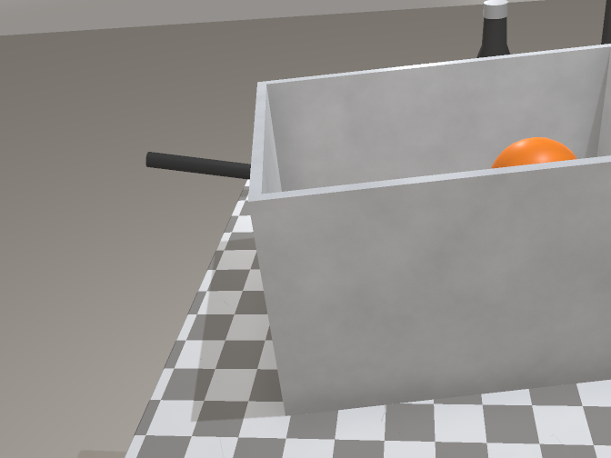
So how far away from us is pixel (257, 121) in this picture? I need it in inches.
roughly 24.5 inches
Check whether pixel (532, 343) lies at a greater depth than pixel (71, 420). Return a boolean.
false
Is the separation between pixel (466, 121) and the camera under 20 inches? Return a boolean.
false
Guess how far pixel (475, 310) is from the lens. I need it in inches.
roughly 21.7 inches
depth of pixel (407, 388)
I need it in inches.
roughly 23.4 inches
Can you tell how far pixel (605, 328) is from the camera? I need it in inches.
roughly 22.3 inches
what's the real distance pixel (71, 420) to pixel (257, 121)
I need it in inches.
roughly 55.6 inches
